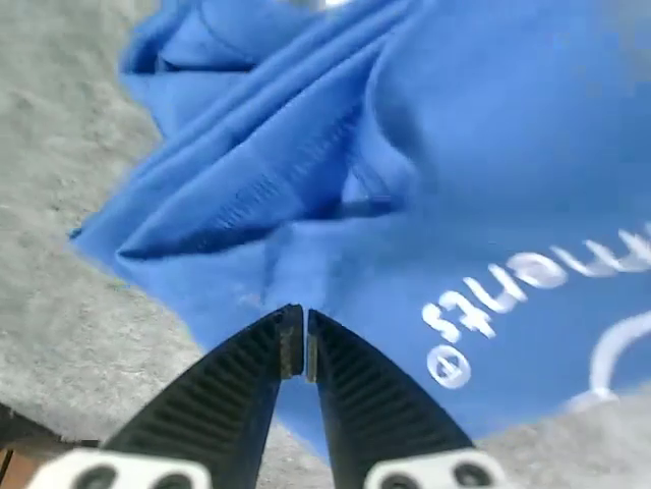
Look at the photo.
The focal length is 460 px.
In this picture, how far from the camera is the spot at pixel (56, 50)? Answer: About 129 millimeters.
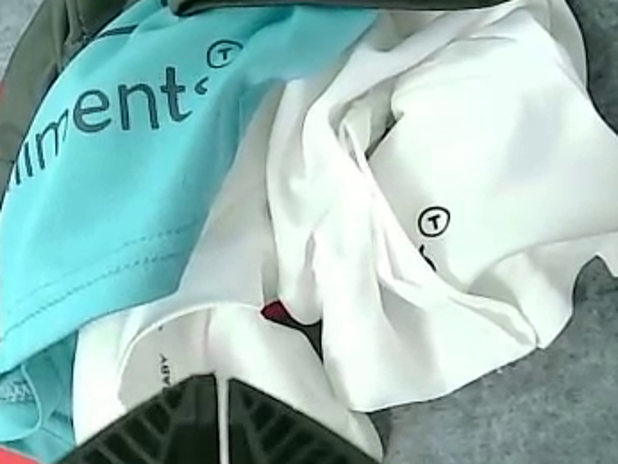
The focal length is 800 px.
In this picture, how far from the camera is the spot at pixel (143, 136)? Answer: About 229 millimeters.
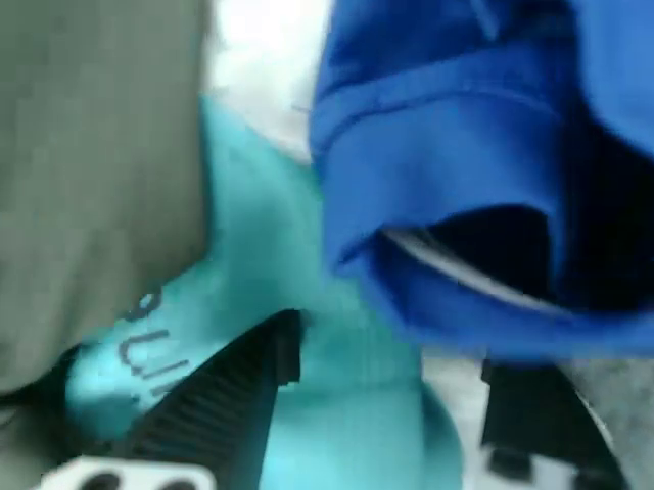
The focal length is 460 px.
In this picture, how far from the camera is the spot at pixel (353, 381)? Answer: About 151 millimeters.
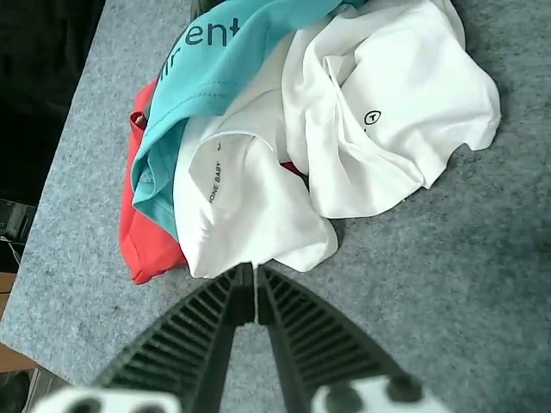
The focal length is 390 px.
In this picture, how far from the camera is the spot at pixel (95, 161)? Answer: About 400 millimeters.
